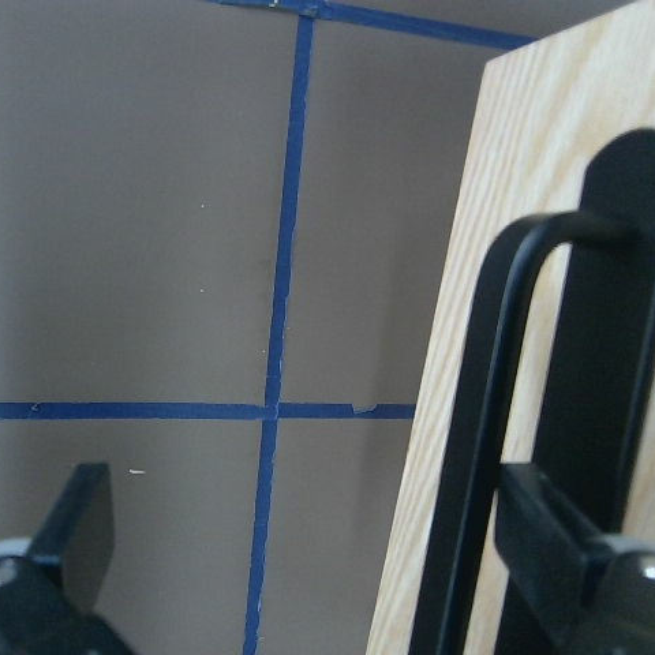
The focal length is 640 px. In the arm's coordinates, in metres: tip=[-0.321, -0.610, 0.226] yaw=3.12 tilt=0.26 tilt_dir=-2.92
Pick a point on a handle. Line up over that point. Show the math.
Handle: at (490, 450)
Spot straight below the gripper: (189, 338)
Gap right in the picture ≈ 0.034 m
Gap up in the picture ≈ 0.014 m, after correcting for the viewing angle (in raw pixels, the point is below the landing spot)
Picture right, in the arm's axes = (cos(yaw), sin(yaw)) = (cos(3.12), sin(3.12)) = (-1.000, 0.022)
Picture up, in the arm's axes = (-sin(yaw), cos(yaw)) = (-0.022, -1.000)
Move = gap right * picture right + gap up * picture up = 0.034 * (-1.000, 0.022) + 0.014 * (-0.022, -1.000) = (-0.034, -0.013) m
New position = tip + move = (-0.321, -0.610) + (-0.034, -0.013) = (-0.355, -0.623) m
Length of the move = sqrt((-0.034)^2 + (-0.013)^2) = 0.036 m
Lined up to begin with (within 0.02 m)? 0.036 >= 0.02, so no
